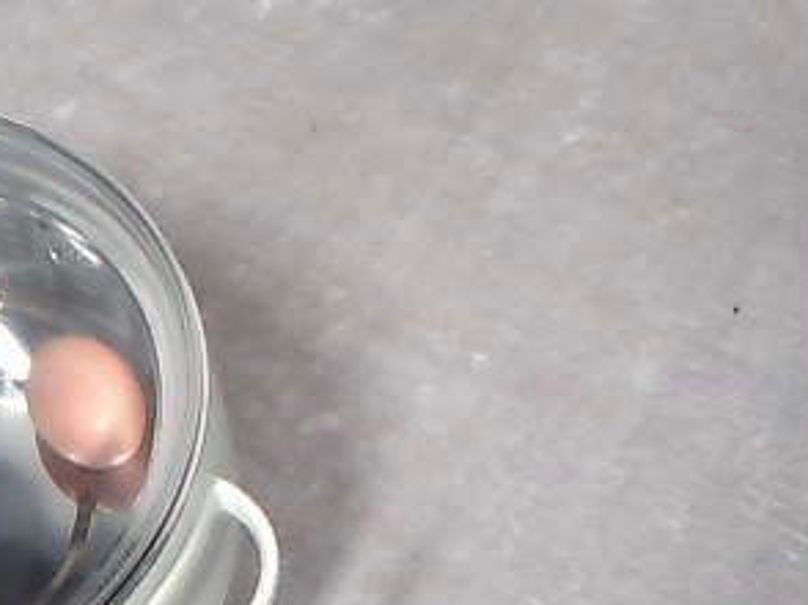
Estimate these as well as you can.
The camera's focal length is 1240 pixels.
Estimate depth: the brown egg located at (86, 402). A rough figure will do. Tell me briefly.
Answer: Depth: 47 centimetres.
